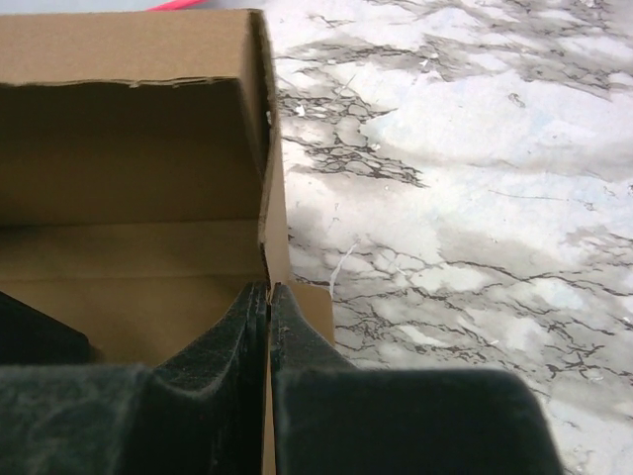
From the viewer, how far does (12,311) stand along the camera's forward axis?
147 mm

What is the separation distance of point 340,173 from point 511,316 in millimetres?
113

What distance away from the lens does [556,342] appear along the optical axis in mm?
192

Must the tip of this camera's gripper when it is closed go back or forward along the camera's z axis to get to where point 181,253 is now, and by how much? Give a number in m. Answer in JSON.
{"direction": "forward", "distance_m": 0.069}

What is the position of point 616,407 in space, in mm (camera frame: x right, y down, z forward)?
(120, 68, 179)

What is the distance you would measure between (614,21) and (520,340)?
0.226 metres

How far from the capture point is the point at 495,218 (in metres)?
0.224

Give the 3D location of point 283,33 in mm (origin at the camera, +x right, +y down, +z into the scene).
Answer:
(-24, -148, 310)

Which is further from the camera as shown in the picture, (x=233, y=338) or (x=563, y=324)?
(x=563, y=324)

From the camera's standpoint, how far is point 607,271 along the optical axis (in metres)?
0.206

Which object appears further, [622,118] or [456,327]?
[622,118]

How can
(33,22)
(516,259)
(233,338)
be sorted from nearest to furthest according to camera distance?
(233,338) < (33,22) < (516,259)

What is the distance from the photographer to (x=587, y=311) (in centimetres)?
19.8

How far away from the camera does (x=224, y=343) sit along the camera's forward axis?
8.9 centimetres

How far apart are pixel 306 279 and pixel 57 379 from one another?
7.28 inches

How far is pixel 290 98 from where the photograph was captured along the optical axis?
0.277m

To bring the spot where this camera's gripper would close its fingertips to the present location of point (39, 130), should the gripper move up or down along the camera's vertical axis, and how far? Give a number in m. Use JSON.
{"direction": "up", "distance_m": 0.058}

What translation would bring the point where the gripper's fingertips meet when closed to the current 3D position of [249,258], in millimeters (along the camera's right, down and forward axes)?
(-18, -9, 68)

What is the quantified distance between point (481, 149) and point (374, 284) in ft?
0.331

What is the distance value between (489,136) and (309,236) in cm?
11.8

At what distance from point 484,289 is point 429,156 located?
0.266 feet

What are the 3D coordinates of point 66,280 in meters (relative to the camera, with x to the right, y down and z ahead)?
(-0.127, 0.022, 0.208)

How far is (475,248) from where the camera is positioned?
0.217 meters

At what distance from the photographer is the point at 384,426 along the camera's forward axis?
0.101ft

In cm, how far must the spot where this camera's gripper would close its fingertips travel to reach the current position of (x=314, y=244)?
8.0

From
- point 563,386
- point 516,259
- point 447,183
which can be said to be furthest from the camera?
point 447,183

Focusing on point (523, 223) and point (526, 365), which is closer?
point (526, 365)
